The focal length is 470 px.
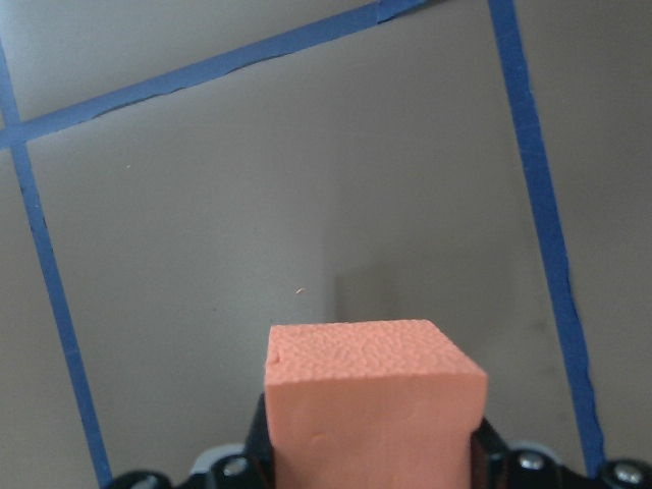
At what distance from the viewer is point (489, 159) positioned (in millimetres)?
201

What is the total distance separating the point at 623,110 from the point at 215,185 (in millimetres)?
179

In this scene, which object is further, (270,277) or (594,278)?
(270,277)

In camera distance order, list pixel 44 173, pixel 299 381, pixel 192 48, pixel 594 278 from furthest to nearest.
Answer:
1. pixel 44 173
2. pixel 192 48
3. pixel 594 278
4. pixel 299 381

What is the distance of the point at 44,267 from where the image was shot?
0.251 m

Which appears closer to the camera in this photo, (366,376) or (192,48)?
(366,376)

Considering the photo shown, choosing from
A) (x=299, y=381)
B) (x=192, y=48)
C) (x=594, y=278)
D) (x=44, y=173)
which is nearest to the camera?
(x=299, y=381)

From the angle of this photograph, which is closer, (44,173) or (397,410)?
(397,410)

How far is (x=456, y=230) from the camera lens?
0.207 meters

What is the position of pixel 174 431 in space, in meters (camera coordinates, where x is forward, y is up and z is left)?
(0.244, -0.096, 0.079)

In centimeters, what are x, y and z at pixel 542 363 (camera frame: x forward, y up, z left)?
(20.4, -5.1, -9.3)

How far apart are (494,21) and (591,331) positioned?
13.6cm

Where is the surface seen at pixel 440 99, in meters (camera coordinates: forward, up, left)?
(0.203, 0.063, -0.049)

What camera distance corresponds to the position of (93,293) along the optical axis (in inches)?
9.71

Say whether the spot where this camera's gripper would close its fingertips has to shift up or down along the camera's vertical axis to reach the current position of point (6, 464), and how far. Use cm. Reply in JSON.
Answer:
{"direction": "down", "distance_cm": 6.7}

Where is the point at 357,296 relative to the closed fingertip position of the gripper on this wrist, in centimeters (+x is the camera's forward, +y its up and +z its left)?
(5.8, 3.4, -0.1)

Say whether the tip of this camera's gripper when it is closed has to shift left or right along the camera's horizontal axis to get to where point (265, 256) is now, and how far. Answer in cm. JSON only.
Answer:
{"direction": "left", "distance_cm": 4.2}

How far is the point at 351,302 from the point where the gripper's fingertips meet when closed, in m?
0.067

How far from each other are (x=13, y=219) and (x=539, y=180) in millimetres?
263

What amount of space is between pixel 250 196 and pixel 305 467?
131 mm

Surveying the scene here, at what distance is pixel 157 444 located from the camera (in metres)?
0.246

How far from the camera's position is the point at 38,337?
0.256m

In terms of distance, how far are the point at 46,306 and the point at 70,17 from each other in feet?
0.491

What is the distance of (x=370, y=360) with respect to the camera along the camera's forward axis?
0.453ft

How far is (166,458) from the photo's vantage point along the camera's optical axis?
0.246m

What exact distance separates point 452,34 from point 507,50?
2.4 cm

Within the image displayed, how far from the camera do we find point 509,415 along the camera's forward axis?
8.20 inches
